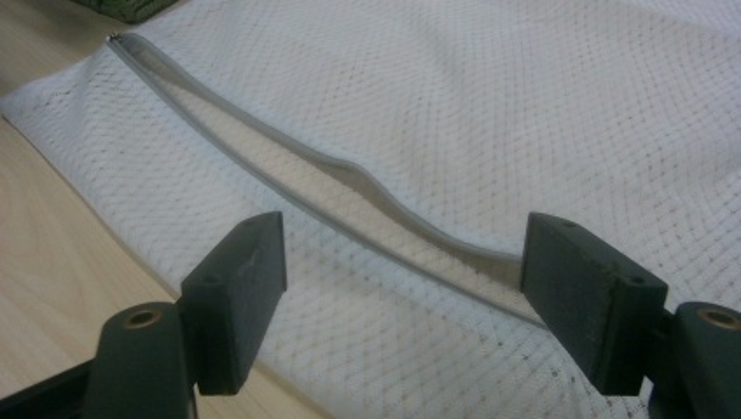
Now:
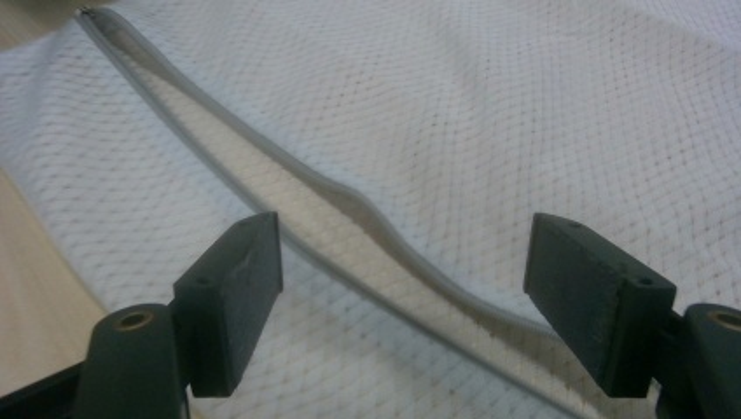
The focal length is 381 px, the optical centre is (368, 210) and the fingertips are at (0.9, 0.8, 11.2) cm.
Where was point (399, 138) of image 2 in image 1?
[389, 119]
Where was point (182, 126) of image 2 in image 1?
[202, 125]
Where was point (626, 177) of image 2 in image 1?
[591, 136]
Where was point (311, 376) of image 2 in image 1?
[325, 313]
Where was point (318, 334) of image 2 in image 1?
[329, 279]
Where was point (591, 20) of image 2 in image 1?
[556, 7]
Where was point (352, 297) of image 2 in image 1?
[355, 246]
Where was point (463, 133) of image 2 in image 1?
[445, 111]
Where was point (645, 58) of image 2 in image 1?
[607, 35]
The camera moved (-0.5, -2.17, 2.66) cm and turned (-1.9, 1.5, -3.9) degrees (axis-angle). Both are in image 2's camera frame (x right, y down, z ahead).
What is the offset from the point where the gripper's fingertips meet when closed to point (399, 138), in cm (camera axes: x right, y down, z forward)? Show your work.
Same point in image 1: (389, 119)
Lens distortion: small
Without the rotation = (389, 119) rotated by (1.9, -1.5, 3.9) degrees = (386, 107)
Shift in y = 107 - 138 = -31 px
Pixels from centre = 107 - 210 = -103 px
Depth = (focal length * move down - pixels from centre * move ahead) / shift = (381 * (-2.17) - (-103) * 2.66) / (-31) = (-826.77 - (-273.98)) / (-31) = -552.79 / (-31) = 17.8 cm
Right of the camera = (x - centre x) * depth / focal length = (399 - 368) * 17.8 / 381 = 1.4 cm
Down from the camera = (y - centre y) * depth / focal length = (138 - 210) * 17.8 / 381 = -3.4 cm
Offset = (right, down, depth) - fingertips = (1.4, -3.4, 17.8) - (0.9, 0.8, 11.2) = (0.5, -4.2, 6.6) cm
Would closing now pinch that exact spot? no
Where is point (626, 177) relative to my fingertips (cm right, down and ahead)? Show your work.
Same point in image 1: (591, 136)
Lens distortion: small
Without the rotation = (591, 136) rotated by (1.9, -1.5, 3.9) degrees = (584, 139)
Shift in x = 584 - 626 = -42 px
Pixels from centre = 584 - 368 = 216 px
Depth = (focal length * move right - pixels from centre * move ahead) / shift = (381 * (-0.5) - 216 * 2.66) / (-42) = (-190.5 - 574.56) / (-42) = -765.06 / (-42) = 18.2 cm
Right of the camera ≈ 12.5 cm
Down from the camera ≈ -1.6 cm
Offset = (right, down, depth) - fingertips = (12.5, -1.6, 18.2) - (0.9, 0.8, 11.2) = (11.6, -2.4, 7.0) cm
Would closing now pinch that exact spot? no
